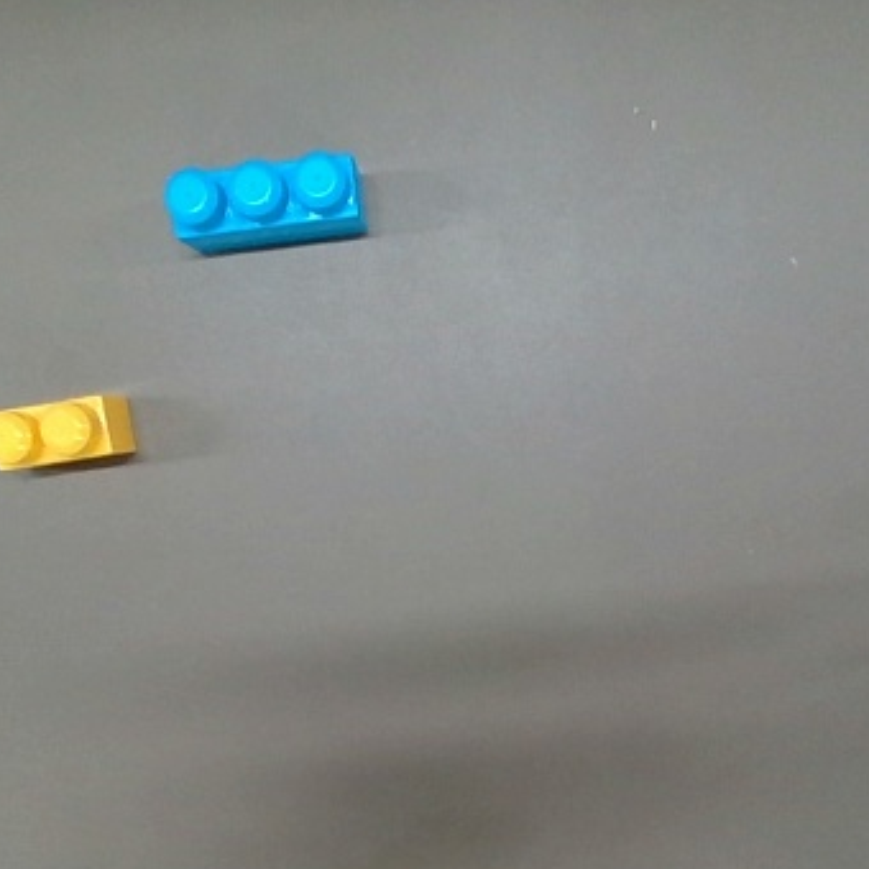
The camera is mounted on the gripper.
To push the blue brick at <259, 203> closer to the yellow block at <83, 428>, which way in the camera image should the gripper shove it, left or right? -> left
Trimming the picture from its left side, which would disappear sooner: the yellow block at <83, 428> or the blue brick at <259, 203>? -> the yellow block
